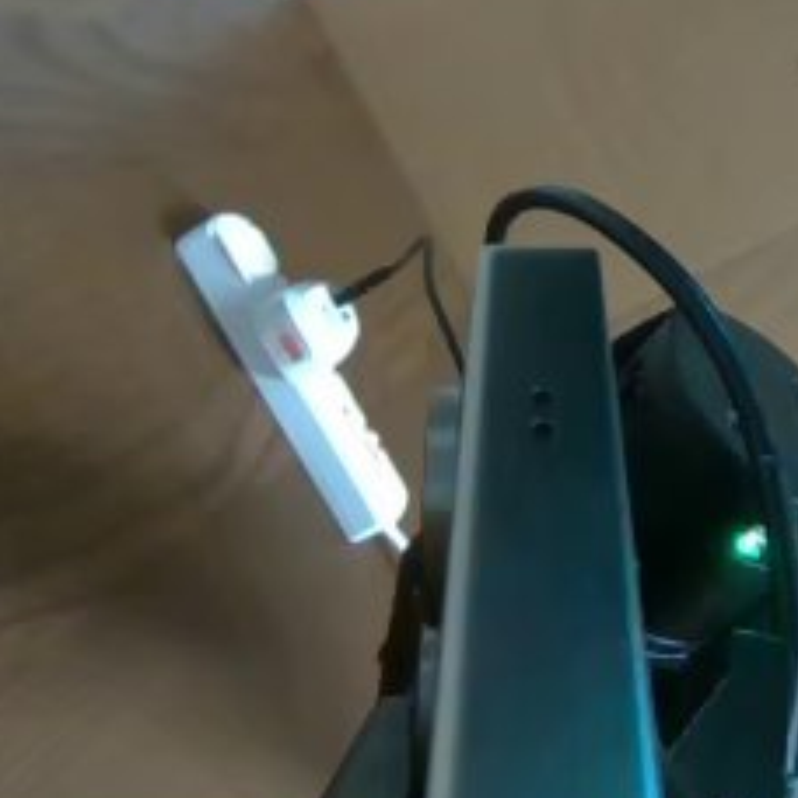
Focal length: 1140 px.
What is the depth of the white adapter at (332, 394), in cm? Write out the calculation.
Real size ~ 20.5 cm
Endpoints: (223, 215), (404, 510)
Size in the image = sqrt((404 - 223)**2 + (510 - 215)**2) = 346 px
Distance = focal length * real size / size in the image = 1140 * 20.5 / 346 = 67.5 cm
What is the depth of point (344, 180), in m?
0.930
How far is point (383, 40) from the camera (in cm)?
102.8
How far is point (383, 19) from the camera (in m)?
1.023
